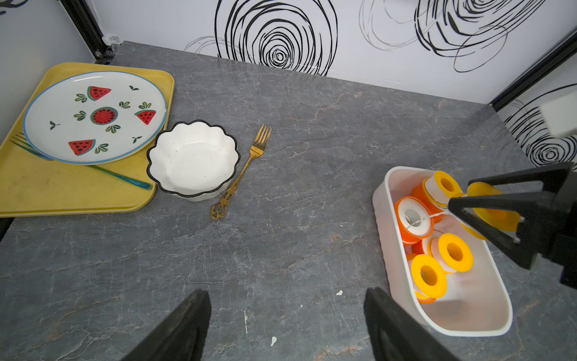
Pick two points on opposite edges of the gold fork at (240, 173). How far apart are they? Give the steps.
Actual size ≈ 22.0 cm
Opposite edges: (213, 219), (270, 127)
Size in pixels = √((270 − 213)² + (219 − 127)²) = 108 px
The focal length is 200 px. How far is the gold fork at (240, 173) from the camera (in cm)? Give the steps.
Depth = focal length × actual size / size in pixels = 200 × 22.0 / 108 = 40.7 cm
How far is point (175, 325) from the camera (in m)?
0.069
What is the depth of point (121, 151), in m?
0.342
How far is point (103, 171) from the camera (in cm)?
32.7
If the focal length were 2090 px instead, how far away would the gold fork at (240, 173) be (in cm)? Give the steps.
Depth = focal length × actual size / size in pixels = 2090 × 22.0 / 108 = 425.7 cm
